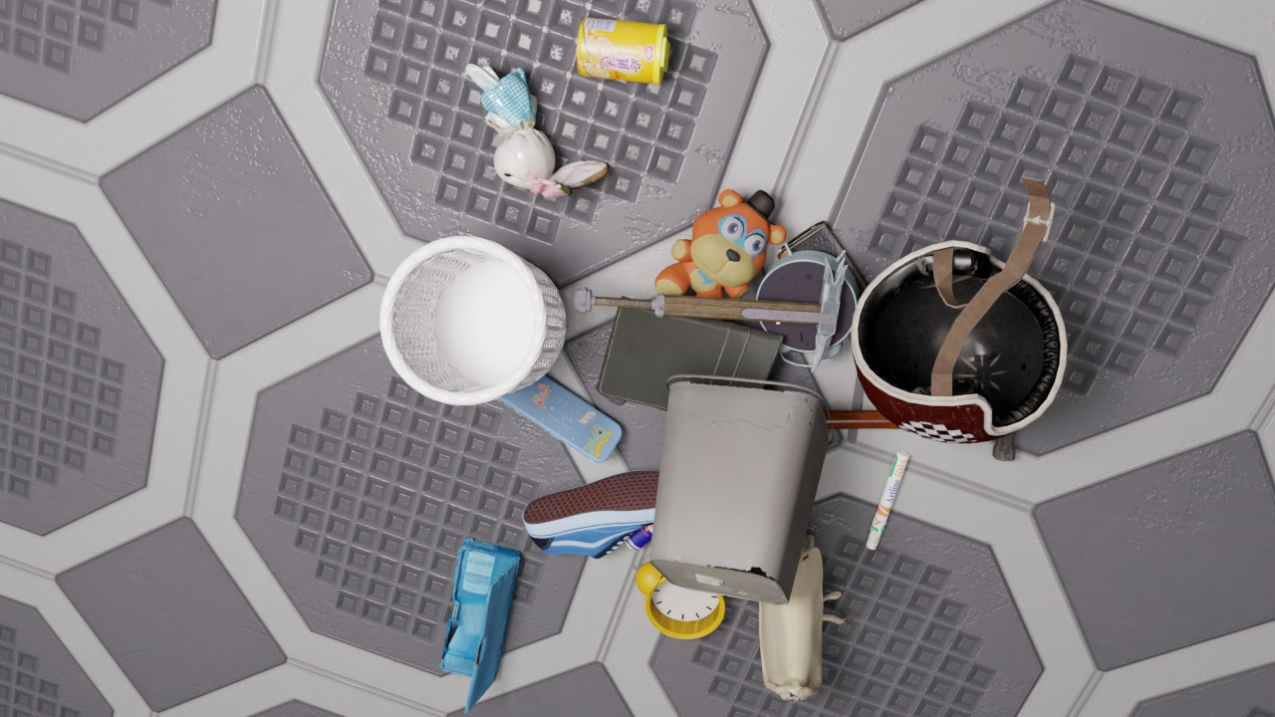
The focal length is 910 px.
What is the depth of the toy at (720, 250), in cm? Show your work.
Edge pixels: (762, 191), (683, 296)
True span parallel to the image plane ≈ 16.2 cm
Span in the image = √((762 − 683)² + (296 − 191)²) = 131 px
Depth = focal length × true span ÷ span in the image = 910 × 16.2 ÷ 131 = 112.5 cm
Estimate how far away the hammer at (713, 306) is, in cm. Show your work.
Edge pixels: (574, 306), (850, 268)
True span parallel to the image plane ≈ 33.3 cm
Span in the image = √((850 − 574)² + (306 − 268)²) = 279 px
Depth = focal length × true span ÷ span in the image = 910 × 33.3 ÷ 279 = 108.6 cm
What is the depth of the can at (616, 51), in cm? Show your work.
Edge pixels: (576, 46), (669, 54)
True span parallel to the image plane ≈ 10.9 cm
Span in the image = √((669 − 576)² + (54 − 46)²) = 93 px
Depth = focal length × true span ÷ span in the image = 910 × 10.9 ÷ 93 = 106.7 cm
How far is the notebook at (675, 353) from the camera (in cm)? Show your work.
Edge pixels: (604, 353), (771, 376)
True span parallel to the image plane ≈ 21.6 cm
Span in the image = √((771 − 604)² + (376 − 353)²) = 169 px
Depth = focal length × true span ÷ span in the image = 910 × 21.6 ÷ 169 = 116.3 cm
